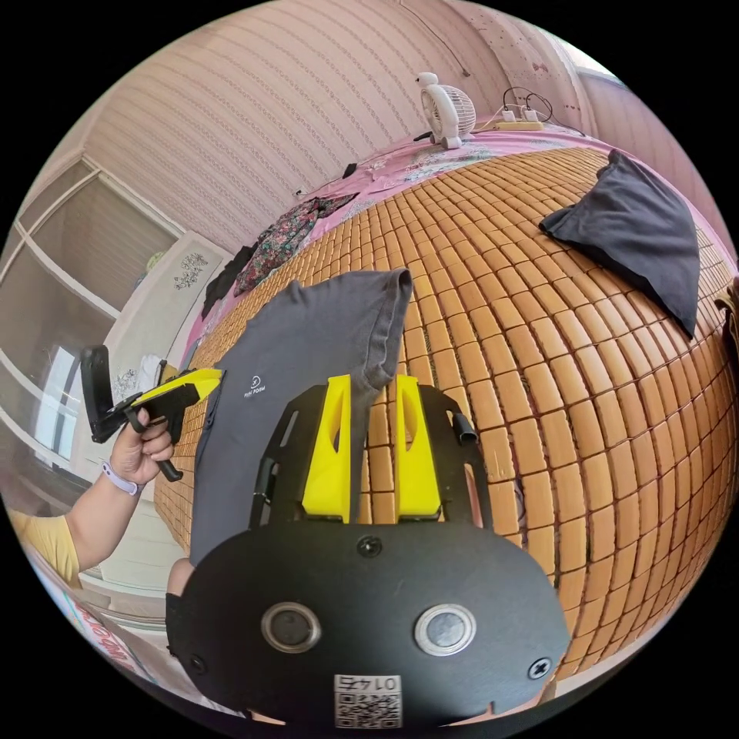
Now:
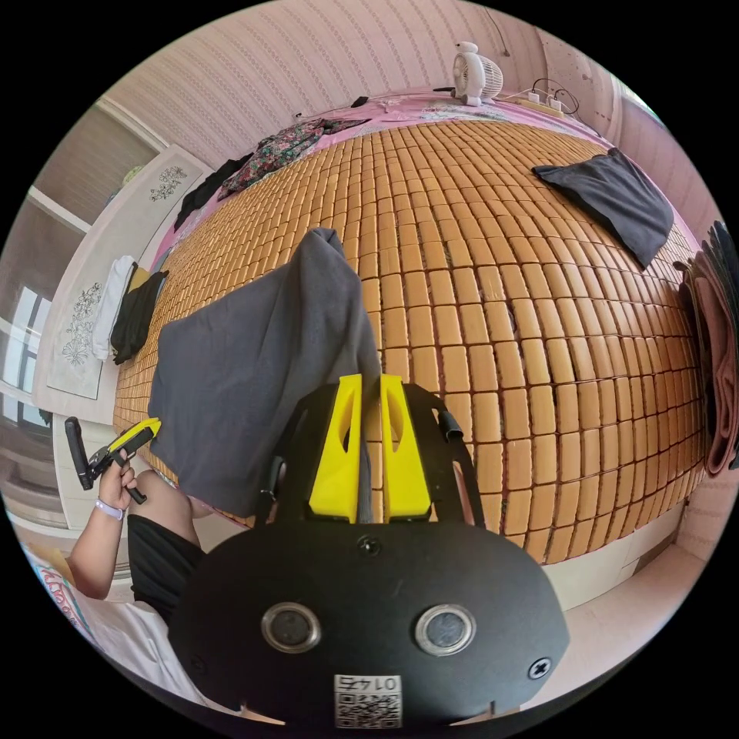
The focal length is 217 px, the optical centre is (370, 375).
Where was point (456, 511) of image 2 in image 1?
on the gripper
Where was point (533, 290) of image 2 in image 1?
[551, 455]
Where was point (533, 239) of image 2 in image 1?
[554, 360]
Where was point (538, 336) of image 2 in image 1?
[549, 522]
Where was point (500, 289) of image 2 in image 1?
[507, 462]
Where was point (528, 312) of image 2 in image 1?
[540, 492]
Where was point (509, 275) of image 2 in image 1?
[521, 438]
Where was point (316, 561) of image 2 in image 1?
on the gripper
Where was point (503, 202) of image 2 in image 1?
[511, 299]
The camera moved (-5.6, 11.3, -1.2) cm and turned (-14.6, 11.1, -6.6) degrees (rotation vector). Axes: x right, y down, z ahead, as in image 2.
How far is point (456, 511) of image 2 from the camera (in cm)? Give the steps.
In image 1: it moves with the camera, so can't triangulate
Depth ≈ 5.5 cm
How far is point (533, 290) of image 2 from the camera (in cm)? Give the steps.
In image 1: (551, 455)
Lens distortion: too large to triangulate
Depth ≈ 15.9 cm
